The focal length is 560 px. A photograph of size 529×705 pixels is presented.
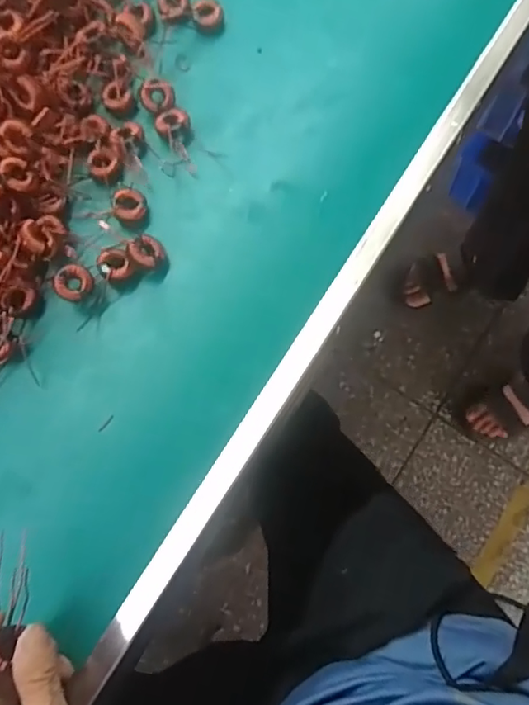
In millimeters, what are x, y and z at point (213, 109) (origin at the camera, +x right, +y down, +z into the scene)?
(-42, -200, 475)

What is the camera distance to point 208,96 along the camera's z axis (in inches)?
18.88

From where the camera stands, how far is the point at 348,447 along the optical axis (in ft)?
2.03

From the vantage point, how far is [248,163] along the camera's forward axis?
0.46 metres

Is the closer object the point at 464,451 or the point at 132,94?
the point at 132,94

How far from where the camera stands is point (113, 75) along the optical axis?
18.75 inches

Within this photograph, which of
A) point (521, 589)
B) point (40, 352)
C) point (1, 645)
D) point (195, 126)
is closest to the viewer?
point (1, 645)

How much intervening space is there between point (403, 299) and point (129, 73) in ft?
2.58

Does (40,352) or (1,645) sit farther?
(40,352)

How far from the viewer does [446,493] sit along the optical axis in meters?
1.06

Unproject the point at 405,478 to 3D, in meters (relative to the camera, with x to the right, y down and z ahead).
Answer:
(0.278, 0.247, 1.078)

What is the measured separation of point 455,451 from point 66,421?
85.9 centimetres

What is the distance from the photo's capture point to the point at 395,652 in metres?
0.47

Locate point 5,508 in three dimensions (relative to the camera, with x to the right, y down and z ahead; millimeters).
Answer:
(-184, 112, 402)

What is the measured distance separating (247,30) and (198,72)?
0.191 ft

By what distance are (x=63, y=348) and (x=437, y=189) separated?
93.0 cm

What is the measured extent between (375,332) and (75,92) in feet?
2.60

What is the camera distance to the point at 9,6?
0.45 metres

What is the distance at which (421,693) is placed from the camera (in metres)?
0.38

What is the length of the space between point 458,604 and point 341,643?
113mm

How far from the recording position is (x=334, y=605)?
1.572 feet

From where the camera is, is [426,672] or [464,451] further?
[464,451]

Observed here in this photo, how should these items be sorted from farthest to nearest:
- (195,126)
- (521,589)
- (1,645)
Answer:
(521,589)
(195,126)
(1,645)
